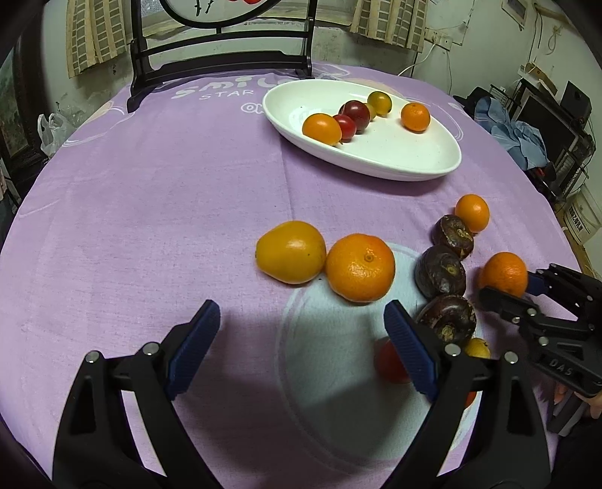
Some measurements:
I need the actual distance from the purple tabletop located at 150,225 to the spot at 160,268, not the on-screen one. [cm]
~4.3 cm
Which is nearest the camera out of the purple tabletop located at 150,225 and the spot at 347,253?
the spot at 347,253
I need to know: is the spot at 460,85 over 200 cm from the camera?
nope
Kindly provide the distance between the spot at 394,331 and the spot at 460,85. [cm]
~151.8 cm
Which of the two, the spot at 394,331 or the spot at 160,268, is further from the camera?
the spot at 160,268
